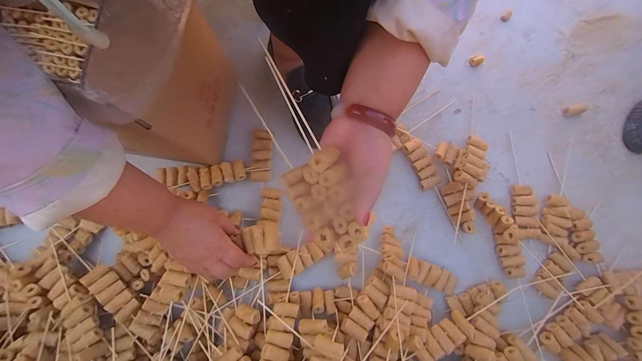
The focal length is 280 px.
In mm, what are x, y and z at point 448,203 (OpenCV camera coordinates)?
(234, 43, 525)

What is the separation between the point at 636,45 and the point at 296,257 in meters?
0.84

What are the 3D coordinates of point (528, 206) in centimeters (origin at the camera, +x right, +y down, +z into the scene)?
(37.6, 4.7, 51.5)

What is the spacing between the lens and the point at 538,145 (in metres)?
0.55

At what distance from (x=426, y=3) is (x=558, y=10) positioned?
2.143 ft

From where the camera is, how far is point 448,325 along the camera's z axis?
1.426 ft

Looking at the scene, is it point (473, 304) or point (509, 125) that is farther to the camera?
point (509, 125)

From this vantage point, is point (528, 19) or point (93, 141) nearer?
point (93, 141)

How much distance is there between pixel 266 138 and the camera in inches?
22.09

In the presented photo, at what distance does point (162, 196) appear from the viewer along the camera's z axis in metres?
0.32

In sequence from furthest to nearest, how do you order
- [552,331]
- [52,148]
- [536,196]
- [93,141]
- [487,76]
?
[487,76]
[536,196]
[552,331]
[93,141]
[52,148]

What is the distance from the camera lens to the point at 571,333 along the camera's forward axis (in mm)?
453

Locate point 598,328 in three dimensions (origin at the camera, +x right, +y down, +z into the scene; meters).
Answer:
(0.462, 0.247, 0.473)

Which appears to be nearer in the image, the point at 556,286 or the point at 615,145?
the point at 556,286

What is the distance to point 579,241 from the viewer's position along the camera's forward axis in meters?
0.49

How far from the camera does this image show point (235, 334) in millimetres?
414

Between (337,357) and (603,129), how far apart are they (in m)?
0.66

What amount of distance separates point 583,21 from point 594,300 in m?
0.57

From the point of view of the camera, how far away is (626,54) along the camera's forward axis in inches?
23.67

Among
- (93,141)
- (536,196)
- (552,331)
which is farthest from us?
(536,196)

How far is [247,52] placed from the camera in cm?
61.3

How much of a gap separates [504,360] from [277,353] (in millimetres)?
331
